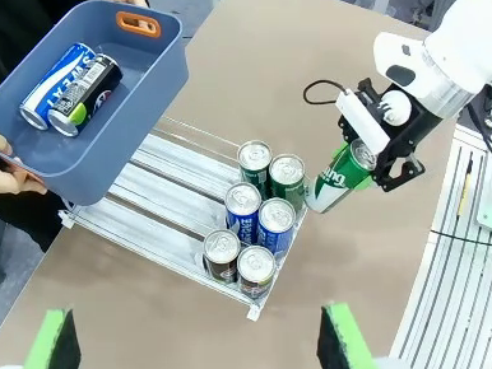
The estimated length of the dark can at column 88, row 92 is 12.4 cm.
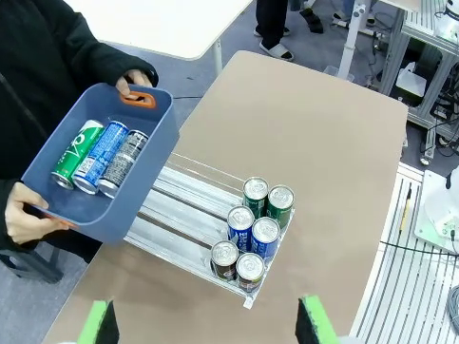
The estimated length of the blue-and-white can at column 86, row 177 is 14.3 cm.
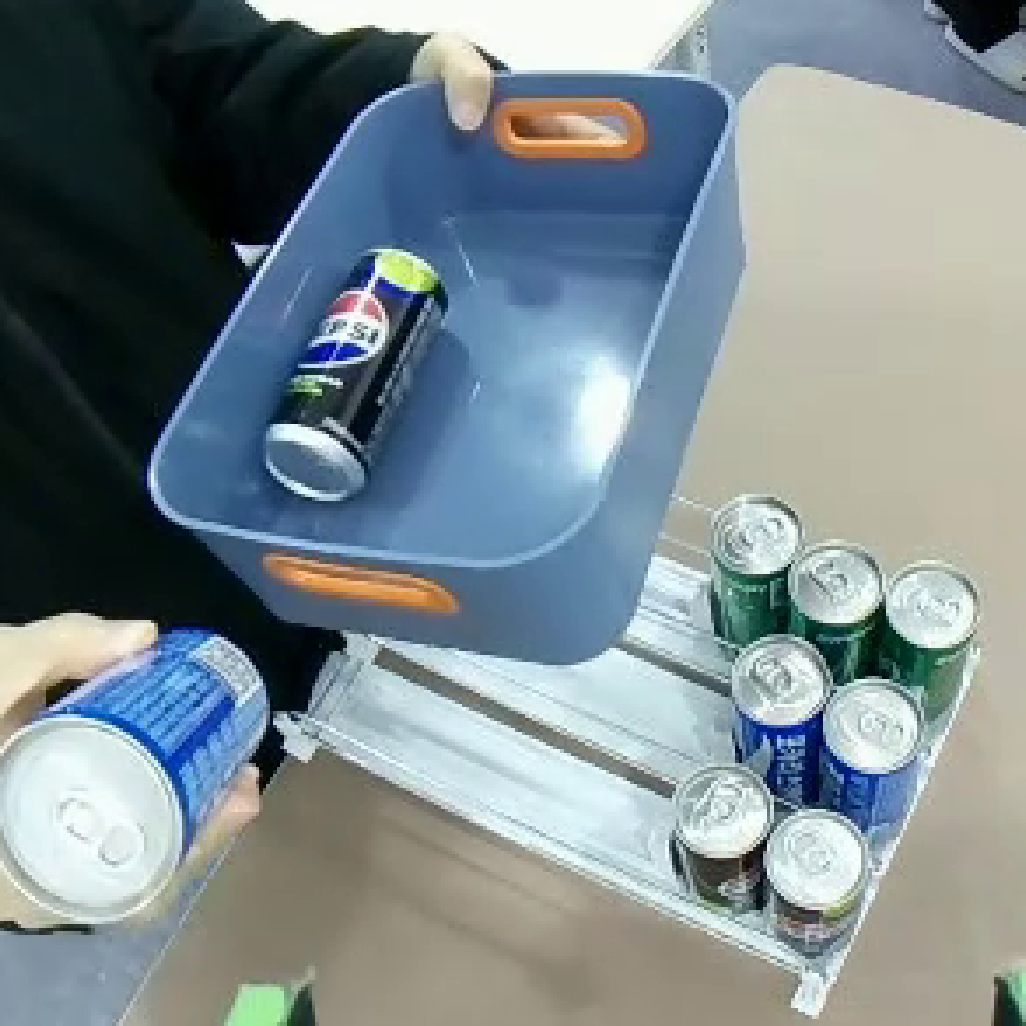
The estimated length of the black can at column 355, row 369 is 12.7 cm.
